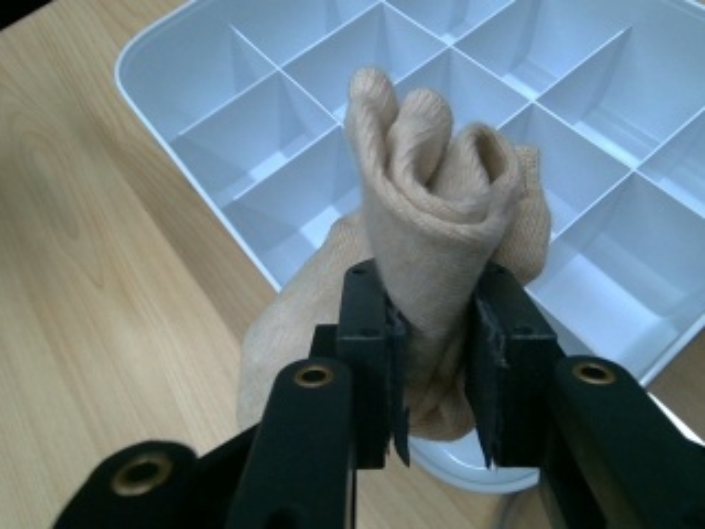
Between the surface at (166,122) and the rolled beige sock near (441,228), the one that comes first in depth is the rolled beige sock near (441,228).
The surface at (465,188) has a depth from the camera of 8cm.
Of the surface at (461,349) and the surface at (36,486), the more distant from the viewpoint is the surface at (36,486).
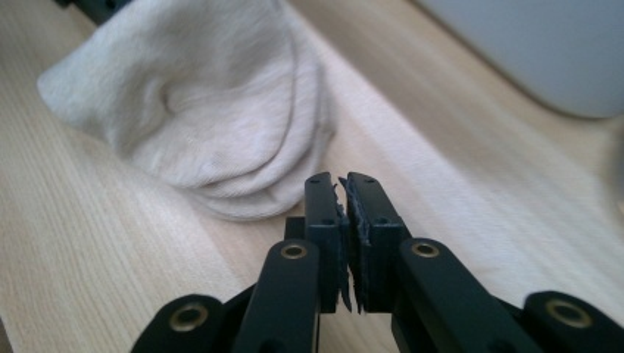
The surface at (295,244) has a depth from the camera of 6cm.
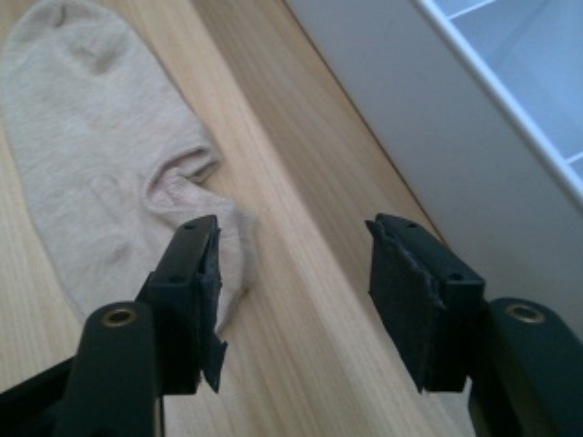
The surface at (558,137) has a depth from the camera of 19cm.
